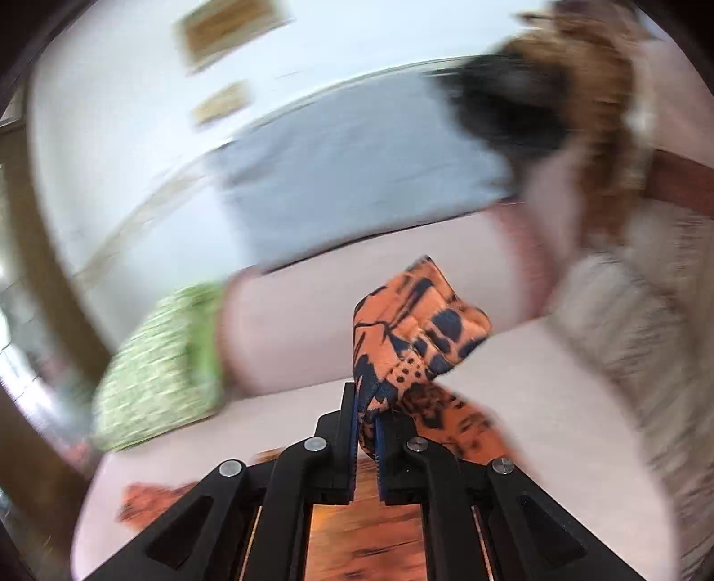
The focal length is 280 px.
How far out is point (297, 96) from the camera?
0.58m

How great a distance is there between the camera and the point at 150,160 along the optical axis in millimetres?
657

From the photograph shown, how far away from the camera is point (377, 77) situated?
19.45 inches

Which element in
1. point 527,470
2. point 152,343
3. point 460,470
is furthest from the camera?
point 152,343

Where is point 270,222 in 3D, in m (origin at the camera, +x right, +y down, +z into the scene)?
(-0.199, -0.160, 0.605)

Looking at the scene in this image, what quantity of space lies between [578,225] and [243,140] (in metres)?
0.77

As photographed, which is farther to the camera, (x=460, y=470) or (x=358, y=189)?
(x=358, y=189)

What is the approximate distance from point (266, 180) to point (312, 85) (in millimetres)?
291

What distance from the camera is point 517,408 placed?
322 millimetres

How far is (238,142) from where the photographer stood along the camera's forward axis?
1.847 ft

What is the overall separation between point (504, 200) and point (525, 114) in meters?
0.22

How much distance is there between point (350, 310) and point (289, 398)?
0.23 m

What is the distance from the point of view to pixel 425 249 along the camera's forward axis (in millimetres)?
514

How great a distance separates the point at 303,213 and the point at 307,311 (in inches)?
8.50

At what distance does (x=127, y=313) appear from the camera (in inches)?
36.99

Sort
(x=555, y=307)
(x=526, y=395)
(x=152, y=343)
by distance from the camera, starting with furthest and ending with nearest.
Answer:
1. (x=152, y=343)
2. (x=555, y=307)
3. (x=526, y=395)

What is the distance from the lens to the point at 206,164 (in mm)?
670

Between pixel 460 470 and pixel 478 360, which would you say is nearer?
pixel 460 470

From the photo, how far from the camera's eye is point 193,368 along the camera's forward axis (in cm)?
55.7

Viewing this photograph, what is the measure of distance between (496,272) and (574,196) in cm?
24.9

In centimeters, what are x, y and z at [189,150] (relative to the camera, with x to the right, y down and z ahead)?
(-50.6, -43.8, 64.8)

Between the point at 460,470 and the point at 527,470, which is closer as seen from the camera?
the point at 460,470

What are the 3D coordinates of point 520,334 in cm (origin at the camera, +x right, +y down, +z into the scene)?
(31.1, 7.8, 45.5)
